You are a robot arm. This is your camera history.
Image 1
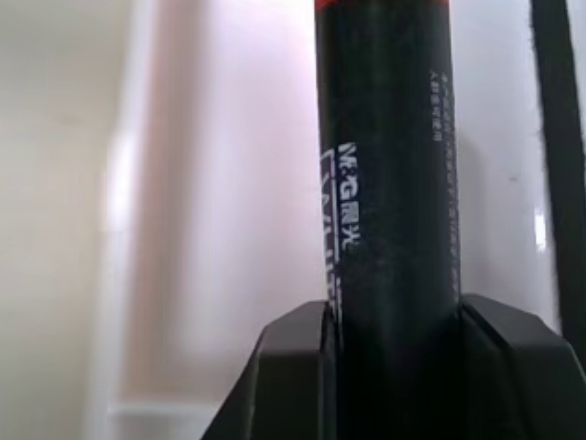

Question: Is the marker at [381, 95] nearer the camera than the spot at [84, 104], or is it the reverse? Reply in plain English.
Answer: Pretty sure it's the marker at [381, 95].

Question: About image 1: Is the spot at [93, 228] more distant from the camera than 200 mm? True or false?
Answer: False

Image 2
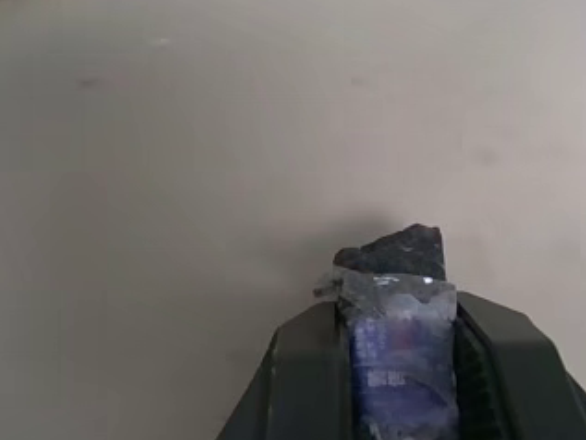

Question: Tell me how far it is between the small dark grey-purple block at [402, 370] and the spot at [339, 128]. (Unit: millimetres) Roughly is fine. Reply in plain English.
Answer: Somewhere around 50 mm.

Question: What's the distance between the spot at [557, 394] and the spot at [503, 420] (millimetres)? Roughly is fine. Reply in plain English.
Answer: Around 6 mm.

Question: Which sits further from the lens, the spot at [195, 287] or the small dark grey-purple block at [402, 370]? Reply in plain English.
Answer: It's the spot at [195, 287].

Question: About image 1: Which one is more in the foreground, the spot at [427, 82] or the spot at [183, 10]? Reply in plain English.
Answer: The spot at [427, 82], I think.

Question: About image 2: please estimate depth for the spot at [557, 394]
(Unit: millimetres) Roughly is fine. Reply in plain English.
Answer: 68 mm or so.

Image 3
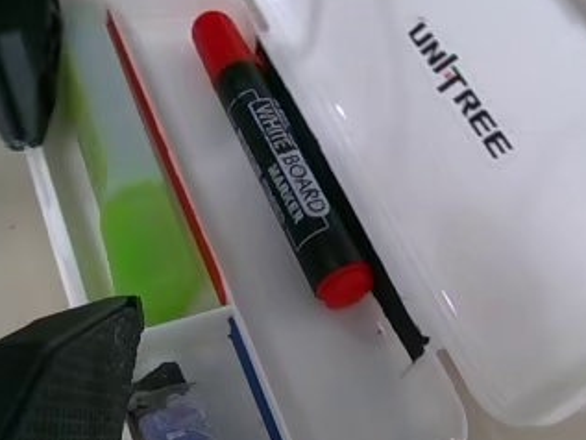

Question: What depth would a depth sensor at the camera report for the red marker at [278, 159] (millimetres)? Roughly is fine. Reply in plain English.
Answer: About 228 mm from the camera.

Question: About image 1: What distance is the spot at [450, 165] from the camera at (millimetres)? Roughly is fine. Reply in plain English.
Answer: I'd estimate 94 mm.

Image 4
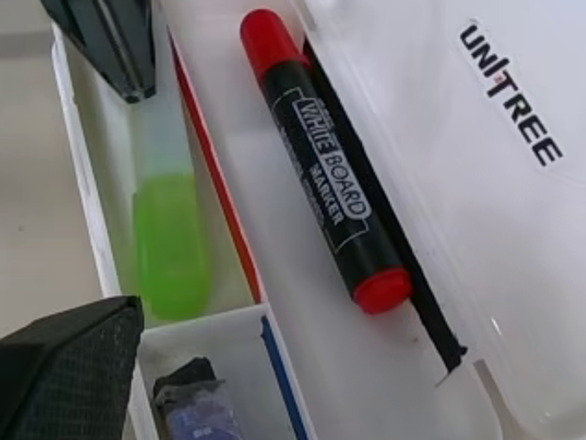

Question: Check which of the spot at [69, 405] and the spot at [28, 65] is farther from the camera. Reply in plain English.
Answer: The spot at [28, 65] is further away.

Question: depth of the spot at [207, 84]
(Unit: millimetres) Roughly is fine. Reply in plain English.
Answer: Estimated at 262 mm.

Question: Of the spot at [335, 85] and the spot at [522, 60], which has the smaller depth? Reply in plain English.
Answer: I'd say the spot at [522, 60].

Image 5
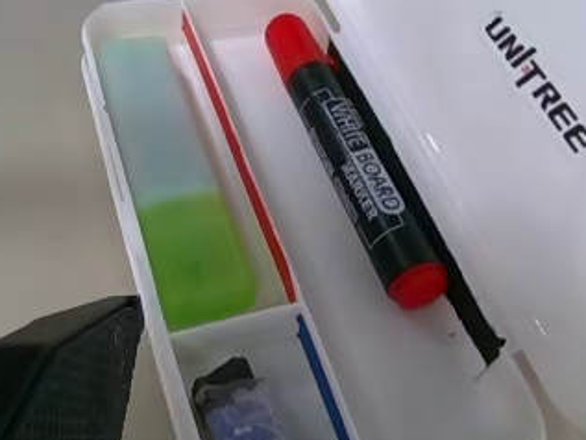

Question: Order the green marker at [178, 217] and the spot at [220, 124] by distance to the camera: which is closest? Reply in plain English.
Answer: The green marker at [178, 217] sits closer.

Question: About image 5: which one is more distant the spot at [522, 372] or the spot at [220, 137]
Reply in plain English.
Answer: It would be the spot at [220, 137].

